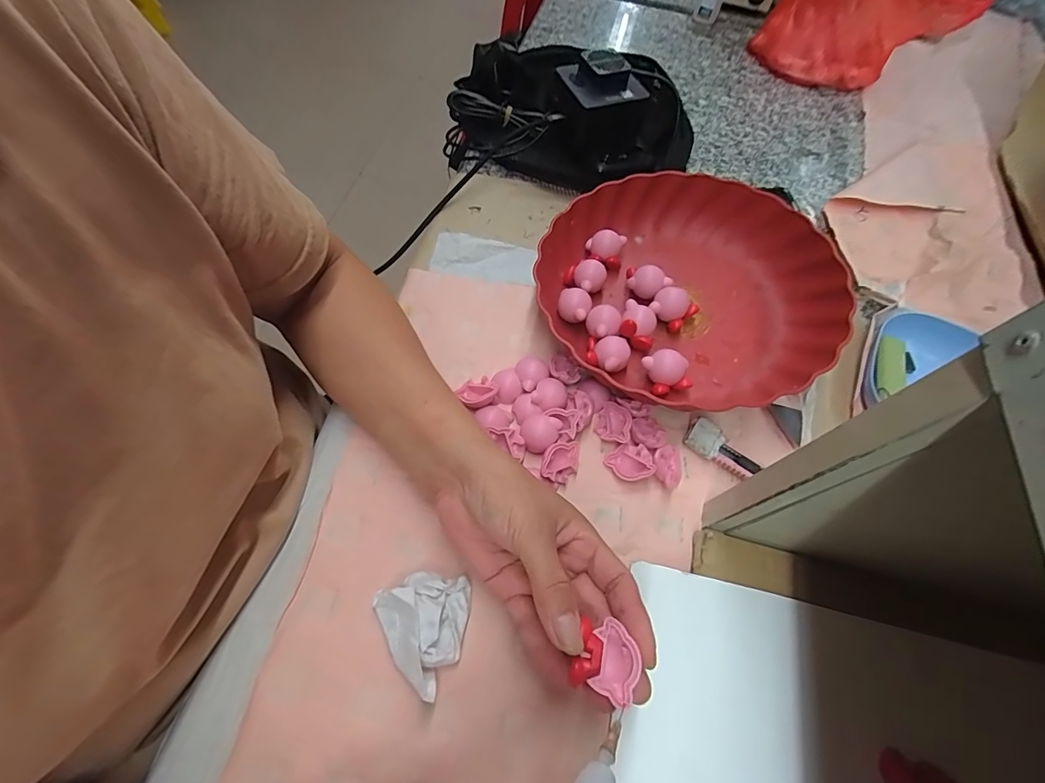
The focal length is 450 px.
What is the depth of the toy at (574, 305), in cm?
38.6
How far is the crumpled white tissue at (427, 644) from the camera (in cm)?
27.3
